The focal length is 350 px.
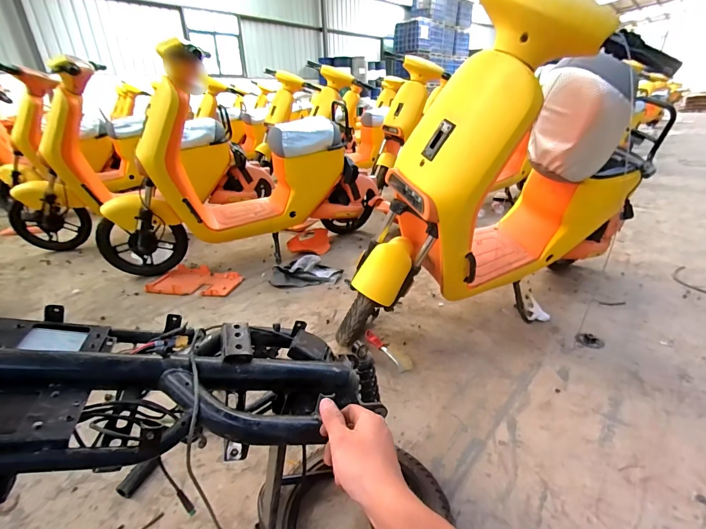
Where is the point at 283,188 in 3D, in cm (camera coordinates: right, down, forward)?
(-34.7, -38.2, 174.6)

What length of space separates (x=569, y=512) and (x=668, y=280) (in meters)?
1.38

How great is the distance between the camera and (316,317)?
137.3 cm

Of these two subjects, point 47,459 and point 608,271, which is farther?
point 608,271

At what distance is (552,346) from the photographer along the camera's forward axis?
3.894 ft

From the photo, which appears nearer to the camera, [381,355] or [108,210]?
[381,355]

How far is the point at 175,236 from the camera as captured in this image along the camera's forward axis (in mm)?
1634

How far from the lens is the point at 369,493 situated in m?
0.30

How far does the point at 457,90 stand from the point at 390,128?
5.833 ft

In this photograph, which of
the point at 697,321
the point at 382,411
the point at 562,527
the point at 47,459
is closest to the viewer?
the point at 47,459

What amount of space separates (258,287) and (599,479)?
4.289ft

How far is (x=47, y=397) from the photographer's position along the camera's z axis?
13.80 inches

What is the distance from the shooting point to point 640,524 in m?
0.70

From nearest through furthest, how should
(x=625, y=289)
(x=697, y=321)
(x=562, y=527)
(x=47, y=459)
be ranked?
1. (x=47, y=459)
2. (x=562, y=527)
3. (x=697, y=321)
4. (x=625, y=289)

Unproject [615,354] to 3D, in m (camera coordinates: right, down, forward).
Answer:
(0.854, 0.291, 1.132)

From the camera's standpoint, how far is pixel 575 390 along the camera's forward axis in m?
1.01

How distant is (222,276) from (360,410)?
1.41 meters

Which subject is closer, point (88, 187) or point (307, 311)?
point (307, 311)

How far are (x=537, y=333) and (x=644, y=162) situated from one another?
27.44 inches

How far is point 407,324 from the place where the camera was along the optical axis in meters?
1.33

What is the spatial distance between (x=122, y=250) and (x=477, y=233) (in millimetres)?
1532

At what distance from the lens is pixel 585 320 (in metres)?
1.29

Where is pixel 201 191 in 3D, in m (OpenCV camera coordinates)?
(-0.908, -0.439, 2.090)
